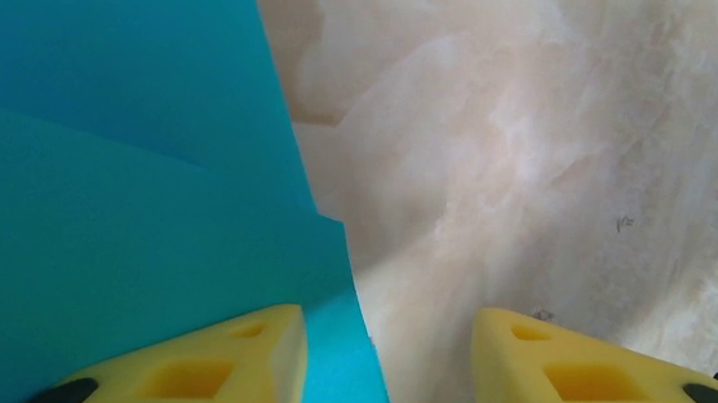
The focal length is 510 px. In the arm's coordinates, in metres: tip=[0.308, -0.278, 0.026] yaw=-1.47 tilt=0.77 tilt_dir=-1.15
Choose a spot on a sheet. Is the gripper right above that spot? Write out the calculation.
Sheet: at (123, 155)
Spot straight below the gripper: (353, 308)
Error right in the image ≈ -0.039 m
Error up in the image ≈ 0.039 m
Image right, in the arm's axes = (cos(yaw), sin(yaw)) = (cos(-1.47), sin(-1.47)) = (0.101, -0.995)
Image up, in the arm's axes = (-sin(yaw), cos(yaw)) = (0.995, 0.101)
Move = error right · image right + error up · image up = -0.039 · (0.101, -0.995) + 0.039 · (0.995, 0.101) = (0.035, 0.043) m
Goal = tip + move = (0.308, -0.278) + (0.035, 0.043) = (0.343, -0.235) m
Length of the move = √(0.035² + 0.043²) = 0.055 m
Lined up (within 0.02 m)? 0.055 ≥ 0.02, so no
